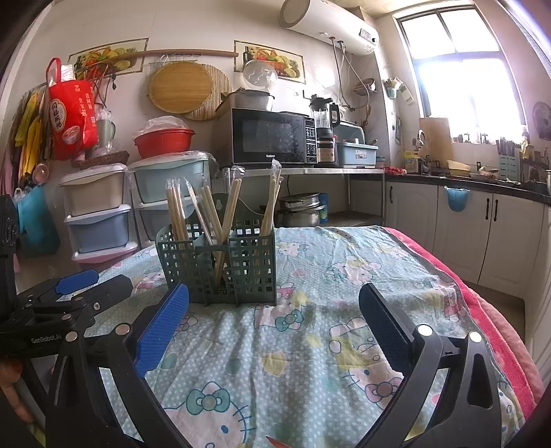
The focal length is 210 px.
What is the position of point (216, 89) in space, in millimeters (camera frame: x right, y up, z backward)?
(-335, 809, -1032)

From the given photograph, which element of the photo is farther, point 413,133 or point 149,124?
point 413,133

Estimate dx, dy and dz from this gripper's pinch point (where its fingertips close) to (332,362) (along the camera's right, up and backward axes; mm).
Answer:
(60, -103, -49)

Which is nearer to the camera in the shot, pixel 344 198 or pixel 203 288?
pixel 203 288

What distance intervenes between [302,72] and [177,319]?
177.6 centimetres

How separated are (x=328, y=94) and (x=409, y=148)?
35.39 inches

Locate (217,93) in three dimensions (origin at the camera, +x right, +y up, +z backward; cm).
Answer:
(-33.0, 78.1, -104.1)

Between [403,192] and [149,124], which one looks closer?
[149,124]

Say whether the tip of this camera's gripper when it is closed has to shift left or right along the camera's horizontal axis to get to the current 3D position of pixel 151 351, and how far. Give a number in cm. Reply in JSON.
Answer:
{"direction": "left", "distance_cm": 4.9}

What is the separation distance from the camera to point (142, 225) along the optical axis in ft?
2.53

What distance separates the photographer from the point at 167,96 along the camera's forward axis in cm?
89.5

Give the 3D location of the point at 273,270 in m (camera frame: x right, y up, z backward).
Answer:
(0.000, -0.060, -0.288)

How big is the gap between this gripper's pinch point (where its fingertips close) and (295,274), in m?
0.26

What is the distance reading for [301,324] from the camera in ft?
0.81

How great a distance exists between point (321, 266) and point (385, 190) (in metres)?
1.28

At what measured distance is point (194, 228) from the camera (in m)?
0.34

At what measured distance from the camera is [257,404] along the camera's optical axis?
0.14 m

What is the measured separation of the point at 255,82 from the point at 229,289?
1.34 meters

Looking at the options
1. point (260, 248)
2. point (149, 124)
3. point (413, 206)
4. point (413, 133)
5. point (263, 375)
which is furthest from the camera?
point (413, 133)

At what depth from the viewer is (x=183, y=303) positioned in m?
0.10

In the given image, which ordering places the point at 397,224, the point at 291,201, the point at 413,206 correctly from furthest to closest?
the point at 397,224
the point at 413,206
the point at 291,201

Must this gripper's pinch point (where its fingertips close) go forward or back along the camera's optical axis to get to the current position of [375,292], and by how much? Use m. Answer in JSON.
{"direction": "back", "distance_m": 0.038}

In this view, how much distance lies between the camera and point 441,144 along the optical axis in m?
1.28

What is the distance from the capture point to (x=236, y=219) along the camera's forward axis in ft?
1.12

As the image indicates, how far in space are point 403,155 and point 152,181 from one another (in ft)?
6.59

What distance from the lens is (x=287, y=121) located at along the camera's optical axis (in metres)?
0.95

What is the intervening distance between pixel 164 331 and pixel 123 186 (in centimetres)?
87.7
